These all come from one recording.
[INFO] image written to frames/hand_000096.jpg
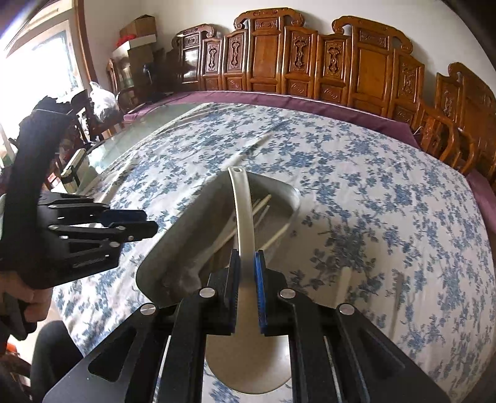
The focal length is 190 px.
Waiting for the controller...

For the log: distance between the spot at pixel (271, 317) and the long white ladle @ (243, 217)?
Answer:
73 millimetres
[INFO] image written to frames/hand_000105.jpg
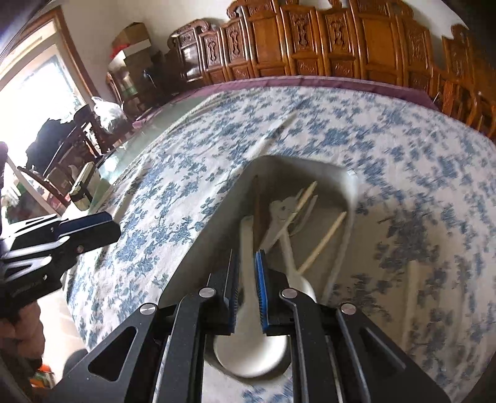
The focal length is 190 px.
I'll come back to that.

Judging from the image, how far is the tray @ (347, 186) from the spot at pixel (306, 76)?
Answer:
1055 millimetres
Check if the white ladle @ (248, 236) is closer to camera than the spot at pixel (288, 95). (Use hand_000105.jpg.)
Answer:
Yes
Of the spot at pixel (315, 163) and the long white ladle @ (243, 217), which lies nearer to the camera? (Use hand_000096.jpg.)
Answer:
The long white ladle @ (243, 217)
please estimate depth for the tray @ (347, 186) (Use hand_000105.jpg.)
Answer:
176 millimetres
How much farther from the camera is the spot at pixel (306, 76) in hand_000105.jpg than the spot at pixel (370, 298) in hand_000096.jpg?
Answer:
693 millimetres
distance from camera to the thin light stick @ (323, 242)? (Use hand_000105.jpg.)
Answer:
182 millimetres
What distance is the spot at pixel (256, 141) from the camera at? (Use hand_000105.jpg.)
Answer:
338 millimetres
